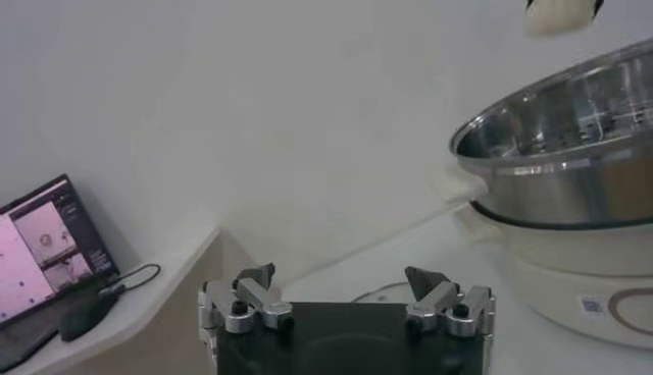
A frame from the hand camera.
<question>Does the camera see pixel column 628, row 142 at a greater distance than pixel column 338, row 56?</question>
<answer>no</answer>
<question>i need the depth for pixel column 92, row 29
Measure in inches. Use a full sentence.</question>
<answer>As far as I can tell, pixel column 92, row 29 is 26 inches from the camera.</answer>
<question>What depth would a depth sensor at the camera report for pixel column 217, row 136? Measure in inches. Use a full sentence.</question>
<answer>The distance between the camera and pixel column 217, row 136 comes out to 28 inches.</answer>
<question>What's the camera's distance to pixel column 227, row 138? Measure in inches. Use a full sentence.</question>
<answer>The distance between the lens and pixel column 227, row 138 is 28 inches.</answer>
